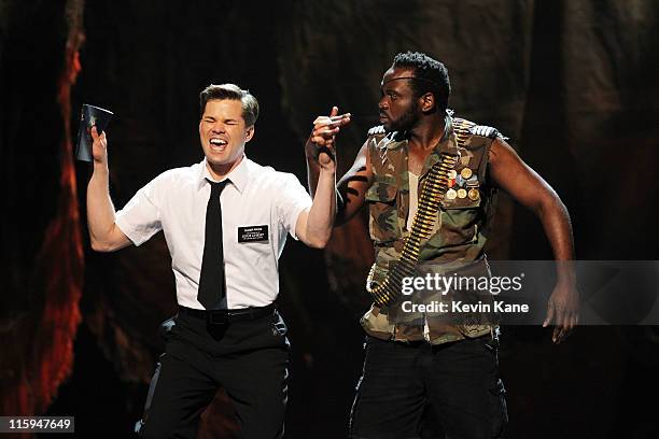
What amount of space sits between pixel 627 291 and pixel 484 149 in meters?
1.84

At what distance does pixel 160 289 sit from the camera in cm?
1020

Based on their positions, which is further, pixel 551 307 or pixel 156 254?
pixel 156 254

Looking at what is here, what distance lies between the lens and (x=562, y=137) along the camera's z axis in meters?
9.34

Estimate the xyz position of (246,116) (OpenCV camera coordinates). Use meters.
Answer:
(-0.35, -0.43, 7.93)

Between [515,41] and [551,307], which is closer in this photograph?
[551,307]

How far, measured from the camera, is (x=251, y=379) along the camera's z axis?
7.57 meters

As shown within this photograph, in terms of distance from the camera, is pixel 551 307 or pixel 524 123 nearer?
pixel 551 307

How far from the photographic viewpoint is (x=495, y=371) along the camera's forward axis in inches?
299

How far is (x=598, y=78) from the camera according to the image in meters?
9.24

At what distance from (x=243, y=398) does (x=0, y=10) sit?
361 centimetres

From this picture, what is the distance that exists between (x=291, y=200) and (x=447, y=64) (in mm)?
1927

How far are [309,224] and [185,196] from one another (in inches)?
30.2

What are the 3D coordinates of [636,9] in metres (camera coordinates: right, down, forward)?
(1.50, -1.03, 9.21)

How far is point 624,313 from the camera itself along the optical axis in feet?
30.5

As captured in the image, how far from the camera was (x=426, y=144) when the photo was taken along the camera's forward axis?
7887 mm

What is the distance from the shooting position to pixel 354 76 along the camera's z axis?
9.64 m

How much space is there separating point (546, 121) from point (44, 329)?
3.04 metres

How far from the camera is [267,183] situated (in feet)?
26.0

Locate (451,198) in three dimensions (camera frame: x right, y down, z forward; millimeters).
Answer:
(495, -85, 7645)

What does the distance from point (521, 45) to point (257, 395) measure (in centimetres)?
270
